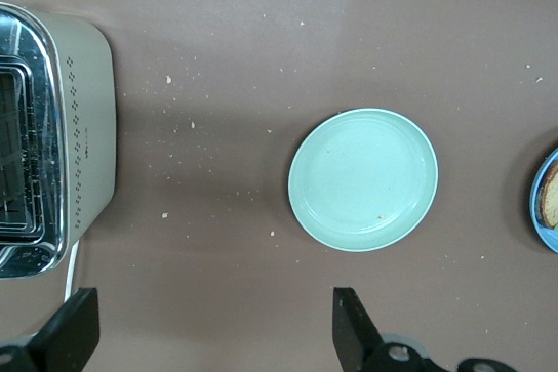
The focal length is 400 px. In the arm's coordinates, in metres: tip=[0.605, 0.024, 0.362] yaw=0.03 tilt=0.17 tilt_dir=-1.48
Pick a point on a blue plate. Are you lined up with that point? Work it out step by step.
Blue plate: pixel (363, 174)
Going straight down, the gripper lands at: (231, 121)
Error right in the image ≈ 0.178 m
Error up in the image ≈ -0.076 m
Image right, in the arm's axes = (cos(yaw), sin(yaw)) = (cos(0.03), sin(0.03)) = (1.000, 0.030)
Image up, in the arm's axes = (-sin(yaw), cos(yaw)) = (-0.030, 1.000)
Move = error right × image right + error up × image up = 0.178 × (1.000, 0.030) + (-0.076) × (-0.030, 1.000) = (0.180, -0.071) m
Target = tip + move = (0.605, 0.024) + (0.180, -0.071) = (0.785, -0.047) m
Length of the move = √(0.180² + (-0.071)²) = 0.193 m
Lined up (within 0.02 m)? 0.193 ≥ 0.02, so no
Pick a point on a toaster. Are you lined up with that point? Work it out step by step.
Toaster: pixel (32, 74)
Going straight down, the gripper lands at: (231, 121)
Error right in the image ≈ -0.157 m
Error up in the image ≈ 0.081 m
Image right, in the arm's axes = (cos(yaw), sin(yaw)) = (cos(0.03), sin(0.03)) = (1.000, 0.030)
Image up, in the arm's axes = (-sin(yaw), cos(yaw)) = (-0.030, 1.000)
Move = error right × image right + error up × image up = -0.157 × (1.000, 0.030) + 0.081 × (-0.030, 1.000) = (-0.159, 0.076) m
Target = tip + move = (0.605, 0.024) + (-0.159, 0.076) = (0.446, 0.100) m
Length of the move = √((-0.159)² + 0.076²) = 0.176 m
Lined up (within 0.02 m)? 0.176 ≥ 0.02, so no
